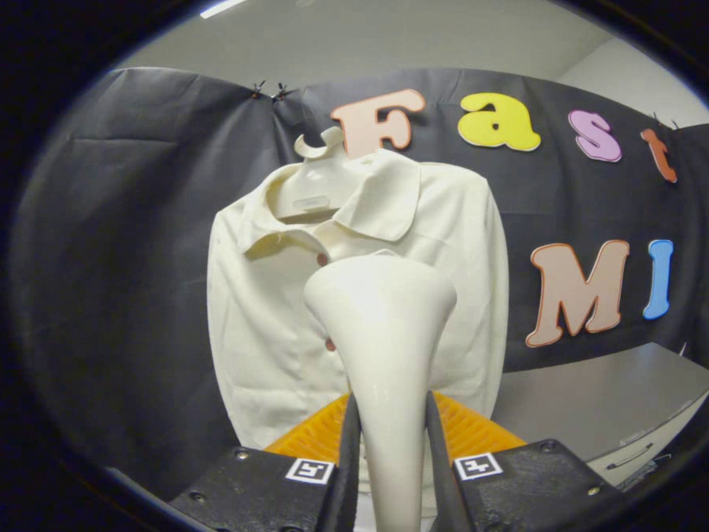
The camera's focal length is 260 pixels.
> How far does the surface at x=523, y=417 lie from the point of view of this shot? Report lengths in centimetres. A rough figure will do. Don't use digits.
Twenty-five centimetres
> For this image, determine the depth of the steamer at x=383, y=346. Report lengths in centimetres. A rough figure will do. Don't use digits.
Thirteen centimetres
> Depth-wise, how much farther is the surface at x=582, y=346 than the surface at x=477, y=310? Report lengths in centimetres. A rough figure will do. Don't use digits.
Twenty-four centimetres
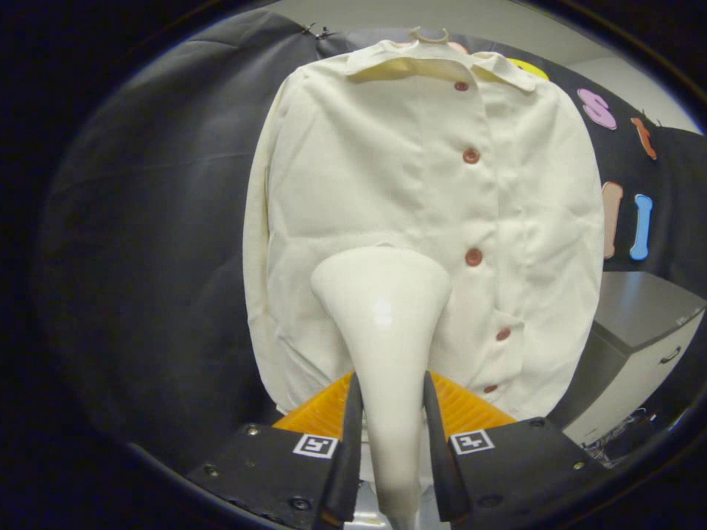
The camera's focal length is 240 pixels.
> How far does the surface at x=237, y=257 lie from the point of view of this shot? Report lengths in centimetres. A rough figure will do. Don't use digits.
Thirty-six centimetres
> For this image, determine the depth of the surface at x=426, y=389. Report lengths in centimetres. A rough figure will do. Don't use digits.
Eleven centimetres
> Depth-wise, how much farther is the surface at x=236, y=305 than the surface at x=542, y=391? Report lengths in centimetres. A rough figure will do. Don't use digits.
Nineteen centimetres
